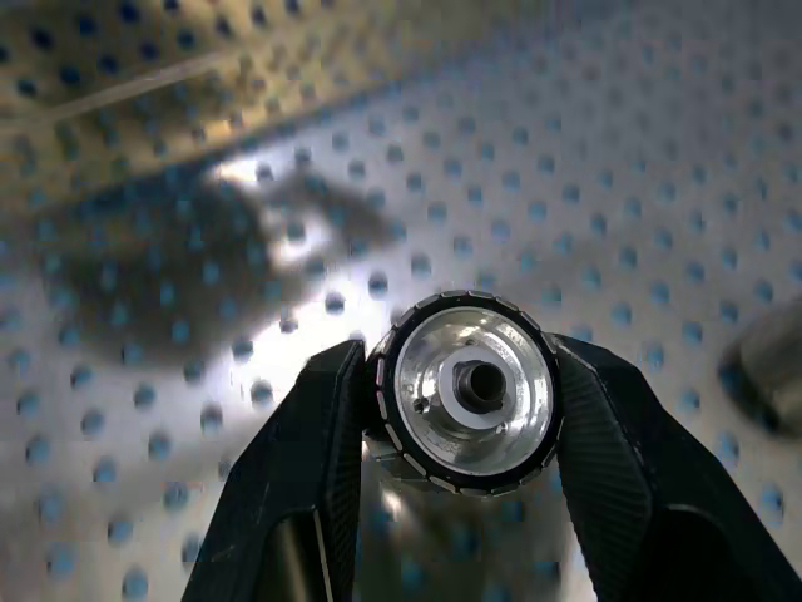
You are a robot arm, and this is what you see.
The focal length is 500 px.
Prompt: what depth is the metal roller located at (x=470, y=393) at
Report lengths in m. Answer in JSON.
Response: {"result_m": 0.088}

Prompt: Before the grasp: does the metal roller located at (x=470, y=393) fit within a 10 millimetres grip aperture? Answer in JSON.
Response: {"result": false}

